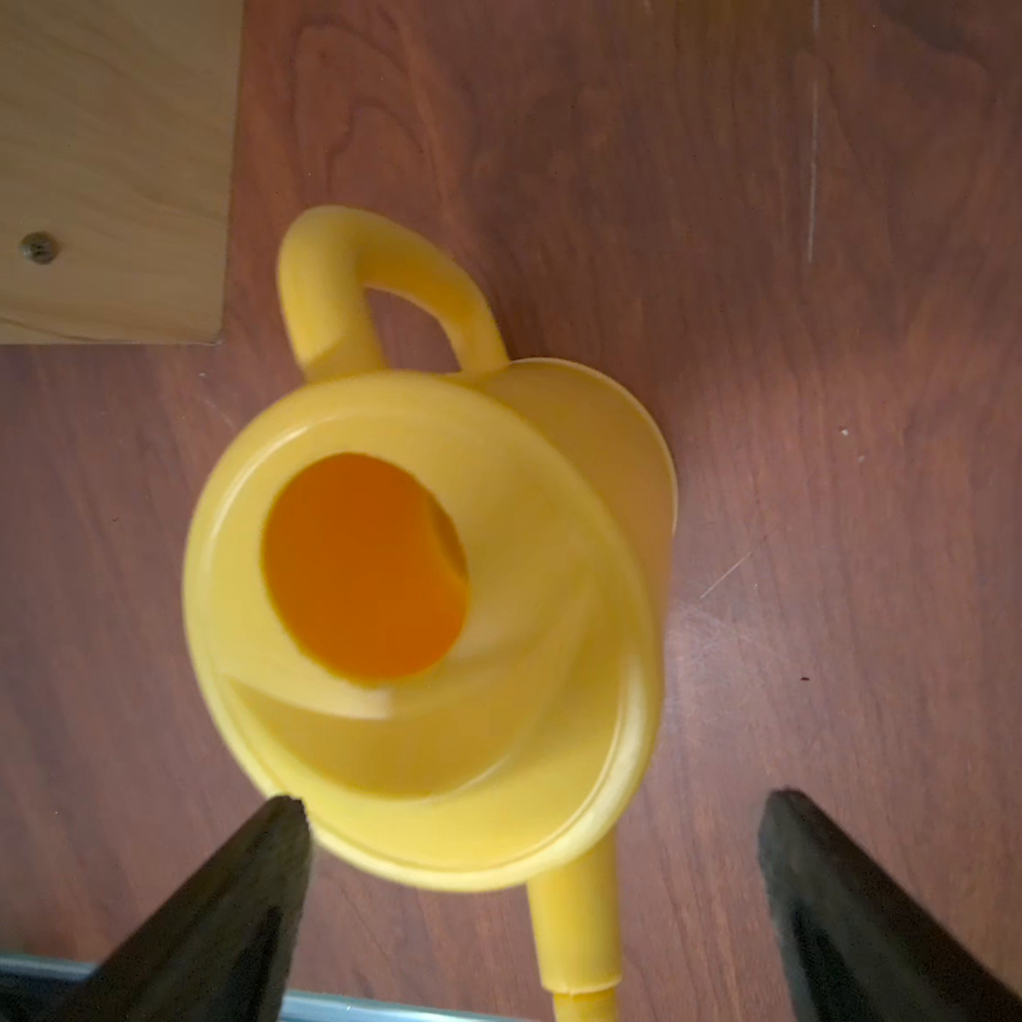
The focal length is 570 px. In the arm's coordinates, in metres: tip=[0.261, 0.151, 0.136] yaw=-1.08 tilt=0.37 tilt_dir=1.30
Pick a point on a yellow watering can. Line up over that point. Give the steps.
Yellow watering can: at (445, 768)
Going straight down, the gripper lands at: (559, 785)
Gap right in the picture ≈ -0.021 m
Gap up in the picture ≈ 0.001 m
Picture right, in the arm's axes = (cos(yaw), sin(yaw)) = (cos(-1.08), sin(-1.08)) = (0.471, -0.882)
Picture up, in the arm's axes = (-sin(yaw), cos(yaw)) = (0.882, 0.471)
Move = gap right × picture right + gap up × picture up = -0.021 × (0.471, -0.882) + 0.001 × (0.882, 0.471) = (-0.009, 0.019) m
Target = tip + move = (0.261, 0.151) + (-0.009, 0.019) = (0.252, 0.170) m
Distance to move = √((-0.009)² + 0.019²) = 0.021 m
Lined up before the move (within 0.02 m)? 0.021 ≥ 0.02, so no
